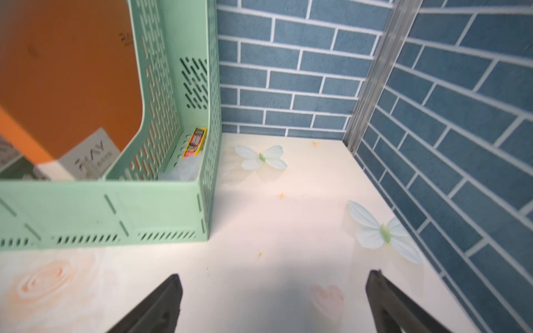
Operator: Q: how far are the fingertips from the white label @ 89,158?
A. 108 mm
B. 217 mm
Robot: B
